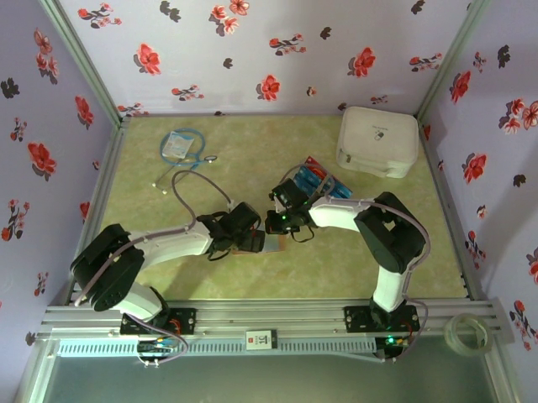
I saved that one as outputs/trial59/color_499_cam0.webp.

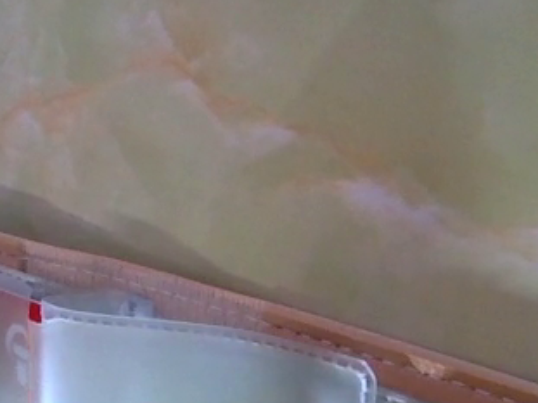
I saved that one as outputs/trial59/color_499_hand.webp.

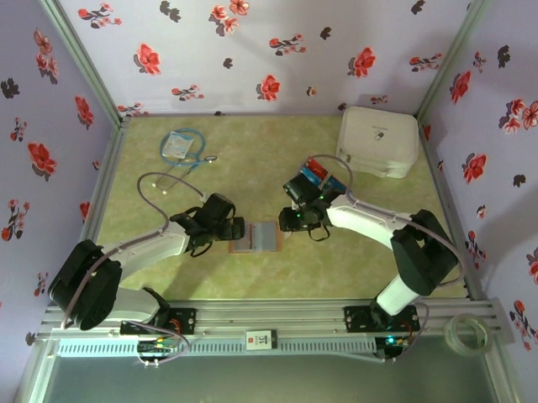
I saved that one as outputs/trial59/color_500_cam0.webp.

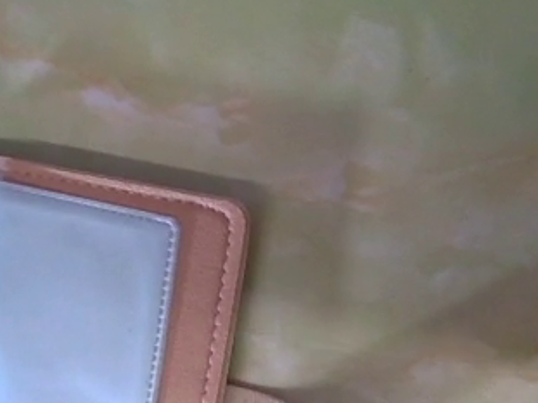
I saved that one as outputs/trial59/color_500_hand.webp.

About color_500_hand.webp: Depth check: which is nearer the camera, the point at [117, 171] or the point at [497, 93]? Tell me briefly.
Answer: Looks like the point at [497, 93].
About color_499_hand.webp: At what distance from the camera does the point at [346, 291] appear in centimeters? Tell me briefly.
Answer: Somewhere near 9.0 centimetres.
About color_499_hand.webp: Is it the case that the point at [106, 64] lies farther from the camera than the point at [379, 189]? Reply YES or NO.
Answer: YES
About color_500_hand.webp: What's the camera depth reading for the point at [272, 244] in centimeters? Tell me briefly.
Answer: Approximately 14.4 centimetres.
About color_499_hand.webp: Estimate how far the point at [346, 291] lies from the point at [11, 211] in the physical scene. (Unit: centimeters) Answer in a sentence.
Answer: I get 6.7 centimetres.
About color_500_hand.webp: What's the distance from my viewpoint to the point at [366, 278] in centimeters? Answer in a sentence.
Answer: That's 13.9 centimetres.
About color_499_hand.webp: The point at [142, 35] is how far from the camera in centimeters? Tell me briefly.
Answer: 10.4 centimetres from the camera.
